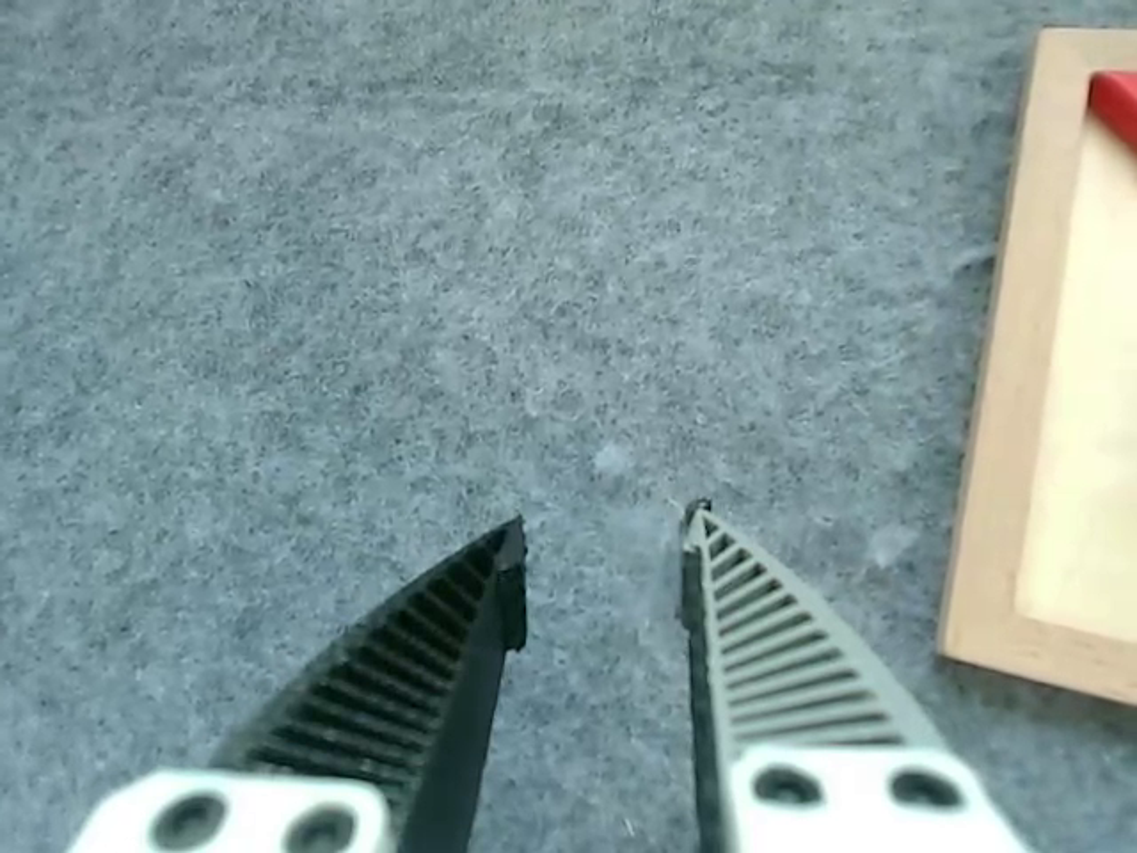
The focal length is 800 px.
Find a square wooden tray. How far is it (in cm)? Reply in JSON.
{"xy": [1040, 596], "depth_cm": 13.0}
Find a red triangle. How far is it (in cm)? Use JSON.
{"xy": [1111, 87], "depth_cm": 14.8}
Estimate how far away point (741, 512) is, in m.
0.153
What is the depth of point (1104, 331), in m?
0.142
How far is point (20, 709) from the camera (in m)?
0.186
